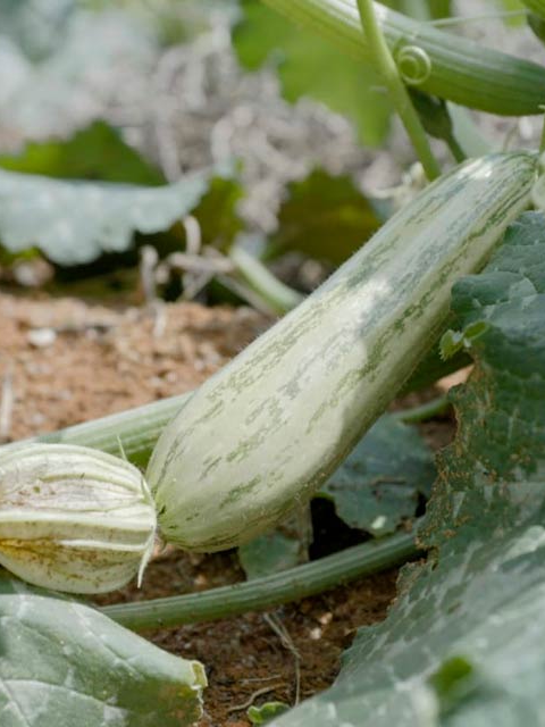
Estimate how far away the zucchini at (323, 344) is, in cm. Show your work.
Edges: (158, 518), (533, 184)
Real span ≈ 15.7 cm
Span in the image = √((533 − 158)² + (518 − 184)²) = 502 px
Focal length ≈ 2820 px
Depth = focal length × real span / span in the image = 2820 × 15.7 / 502 = 88.2 cm
